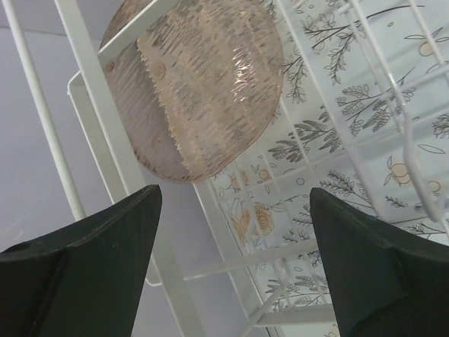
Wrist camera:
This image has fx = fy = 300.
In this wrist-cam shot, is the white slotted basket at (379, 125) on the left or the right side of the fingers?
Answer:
Right, I think.
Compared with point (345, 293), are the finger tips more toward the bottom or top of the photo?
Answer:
The finger tips are nearer the top of the photo than point (345, 293).
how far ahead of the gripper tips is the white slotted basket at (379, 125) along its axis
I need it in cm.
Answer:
The white slotted basket at (379, 125) is 5.6 cm ahead.
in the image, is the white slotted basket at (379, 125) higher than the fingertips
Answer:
Yes.
